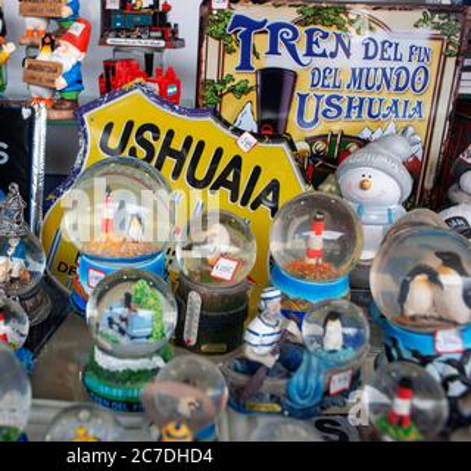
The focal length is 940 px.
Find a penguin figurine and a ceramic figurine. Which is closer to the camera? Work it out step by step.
Penguin figurine: pixel (418, 292), depth ≈ 46.8 cm
Ceramic figurine: pixel (377, 186), depth ≈ 55.0 cm
Comparison: 46.8 < 55.0
Closer to the camera: penguin figurine
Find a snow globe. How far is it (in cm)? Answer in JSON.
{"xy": [117, 221], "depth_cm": 53.9}
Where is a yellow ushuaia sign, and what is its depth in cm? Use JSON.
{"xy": [183, 168], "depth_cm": 57.8}
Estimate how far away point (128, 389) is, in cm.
47.1
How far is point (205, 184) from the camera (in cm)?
57.7
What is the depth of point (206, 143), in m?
0.576
